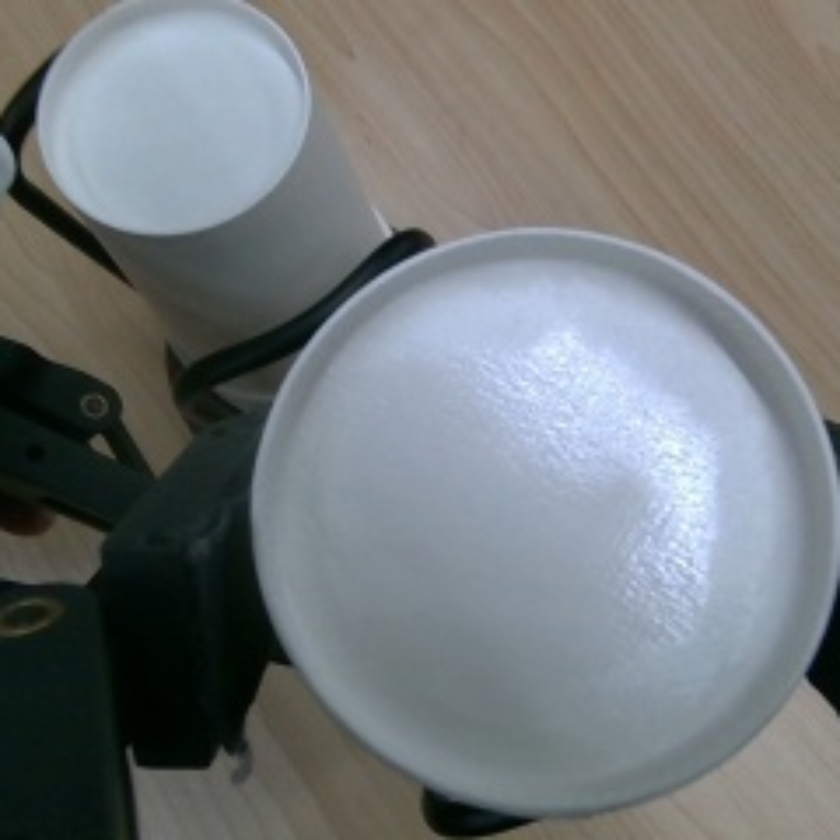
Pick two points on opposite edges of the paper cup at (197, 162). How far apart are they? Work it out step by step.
Actual size: about 5.0 cm
Endpoints: (85, 219), (317, 103)
Size in the image = sqrt((317 - 85)^2 + (219 - 103)^2) = 259 px
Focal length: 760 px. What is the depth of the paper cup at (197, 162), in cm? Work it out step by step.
Distance = focal length * actual size / size in the image = 760 * 5.0 / 259 = 14.7 cm
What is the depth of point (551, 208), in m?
0.306
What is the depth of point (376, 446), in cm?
7.9
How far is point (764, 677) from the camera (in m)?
0.072
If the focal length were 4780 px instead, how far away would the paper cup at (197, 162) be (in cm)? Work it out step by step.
Distance = focal length * actual size / size in the image = 4780 * 5.0 / 259 = 92.3 cm
